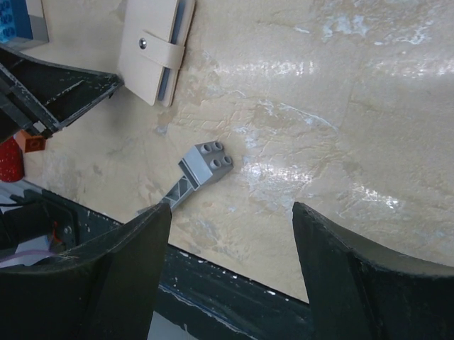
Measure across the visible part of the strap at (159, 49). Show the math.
Actual size ≈ 2.1 cm
Edge pixels: (155, 62), (163, 40)
Size in pixels = √((163 − 155)² + (62 − 40)²) = 23 px
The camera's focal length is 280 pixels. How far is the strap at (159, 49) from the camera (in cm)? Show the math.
Depth = focal length × actual size / size in pixels = 280 × 2.1 / 23 = 25.6 cm
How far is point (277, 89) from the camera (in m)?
0.221
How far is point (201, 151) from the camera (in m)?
0.243
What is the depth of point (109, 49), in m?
0.327
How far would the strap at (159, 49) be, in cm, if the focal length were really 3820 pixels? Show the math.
Depth = focal length × actual size / size in pixels = 3820 × 2.1 / 23 = 348.8 cm
